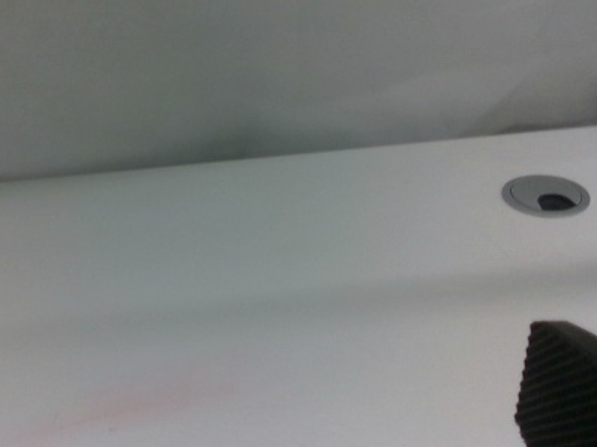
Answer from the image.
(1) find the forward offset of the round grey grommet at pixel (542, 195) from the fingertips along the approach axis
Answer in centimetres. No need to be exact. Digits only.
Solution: 35
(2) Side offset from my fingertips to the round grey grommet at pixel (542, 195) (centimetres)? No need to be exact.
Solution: right: 22
